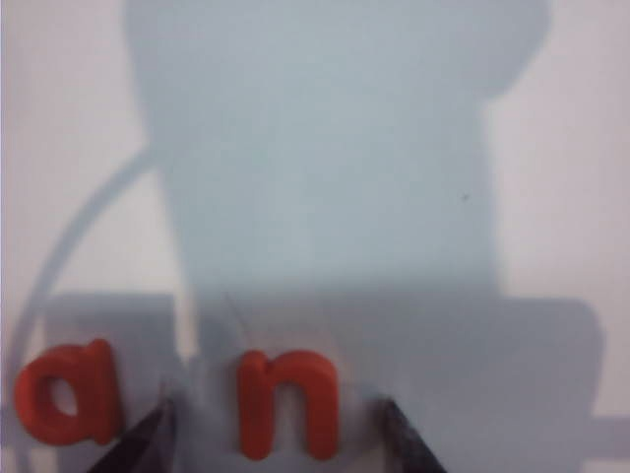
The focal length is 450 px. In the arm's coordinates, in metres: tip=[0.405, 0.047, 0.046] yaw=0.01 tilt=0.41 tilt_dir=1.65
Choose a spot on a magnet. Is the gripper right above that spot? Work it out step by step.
Magnet: pixel (69, 395)
Spot straight below the gripper: (278, 409)
Gap right in the image ≈ -0.047 m
Gap up in the image ≈ 0.000 m
Image right, in the arm's axes = (cos(yaw), sin(yaw)) = (cos(0.01), sin(0.01)) = (1.000, 0.010)
Image up, in the arm's axes = (-sin(yaw), cos(yaw)) = (-0.010, 1.000)
Move = gap right × image right + gap up × image up = -0.047 × (1.000, 0.010) + 0.000 × (-0.010, 1.000) = (-0.047, 0.000) m
Goal = tip + move = (0.405, 0.047) + (-0.047, 0.000) = (0.358, 0.047) m
Distance to move = √((-0.047)² + 0.000²) = 0.047 m
Lined up (within 0.02 m)? 0.047 ≥ 0.02, so no
